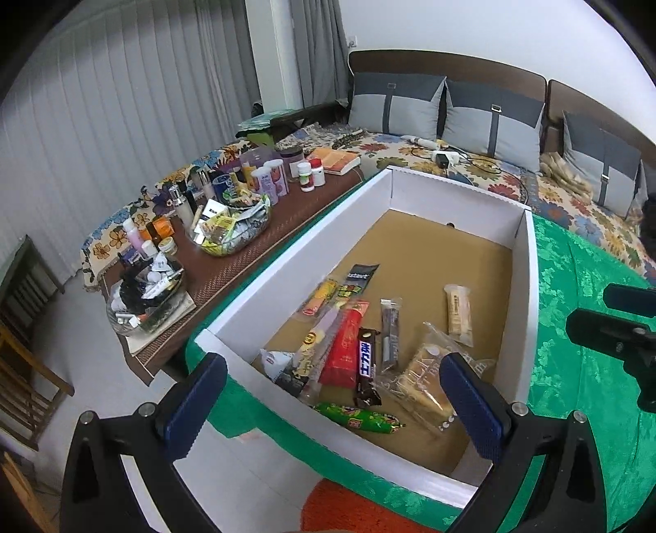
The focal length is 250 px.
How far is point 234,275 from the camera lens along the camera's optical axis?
0.56m

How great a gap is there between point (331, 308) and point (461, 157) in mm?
1031

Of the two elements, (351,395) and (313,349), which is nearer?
(351,395)

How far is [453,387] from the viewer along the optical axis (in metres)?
0.09

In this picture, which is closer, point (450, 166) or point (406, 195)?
point (406, 195)

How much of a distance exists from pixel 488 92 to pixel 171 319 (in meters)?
1.62

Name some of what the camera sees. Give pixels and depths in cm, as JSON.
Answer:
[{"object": "snack-strewn white box", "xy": [521, 311], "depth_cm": 25.5}]

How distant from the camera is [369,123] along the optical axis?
1251 mm

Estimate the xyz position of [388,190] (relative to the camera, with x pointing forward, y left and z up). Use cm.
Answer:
(50.2, -12.2, 19.5)

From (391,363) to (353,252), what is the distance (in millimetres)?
215

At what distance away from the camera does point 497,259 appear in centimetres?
40.3

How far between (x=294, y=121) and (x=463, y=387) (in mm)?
1555

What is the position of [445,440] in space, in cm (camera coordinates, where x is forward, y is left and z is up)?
(22.5, -13.0, -17.8)

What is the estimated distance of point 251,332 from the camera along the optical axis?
30.8cm

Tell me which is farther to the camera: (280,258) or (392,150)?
(392,150)

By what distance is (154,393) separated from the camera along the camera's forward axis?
996 millimetres

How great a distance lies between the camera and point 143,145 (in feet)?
4.76

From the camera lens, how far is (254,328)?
0.31 meters
